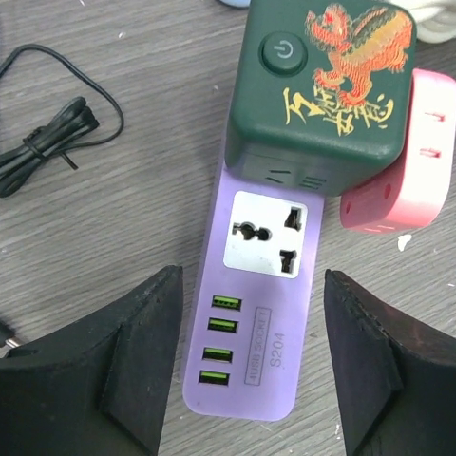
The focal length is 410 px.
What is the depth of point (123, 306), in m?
0.11
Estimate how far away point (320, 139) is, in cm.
12.5
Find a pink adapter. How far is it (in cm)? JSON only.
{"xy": [394, 203], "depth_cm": 13.6}
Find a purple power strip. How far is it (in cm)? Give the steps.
Location: (240, 365)
Endpoints: (196, 284), (309, 301)
Apparent span = √((309 − 196)² + (301 − 284)²) = 114 px
Actual span ≈ 5.0 cm
Depth = focal length × actual span ÷ apparent span = 410 × 5.0 ÷ 114 = 18.0 cm
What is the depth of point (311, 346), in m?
0.21
